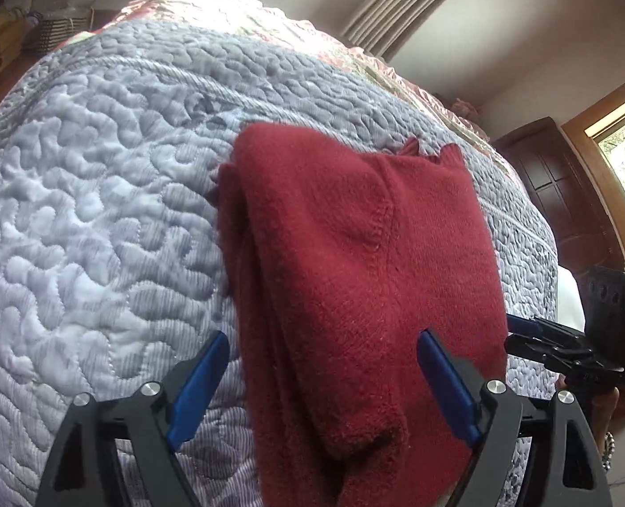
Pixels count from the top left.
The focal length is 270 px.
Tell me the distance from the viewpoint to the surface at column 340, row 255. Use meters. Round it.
Approximately 0.14 meters.
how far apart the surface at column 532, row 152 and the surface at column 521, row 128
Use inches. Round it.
Around 8 inches, point to point.
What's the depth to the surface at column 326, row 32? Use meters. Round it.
Its depth is about 1.17 meters.
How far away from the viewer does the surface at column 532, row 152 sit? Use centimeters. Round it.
I'd estimate 118 centimeters.
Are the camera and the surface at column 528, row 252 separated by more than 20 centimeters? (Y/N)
Y
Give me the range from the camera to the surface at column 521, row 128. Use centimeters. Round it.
Estimated at 123 centimeters.
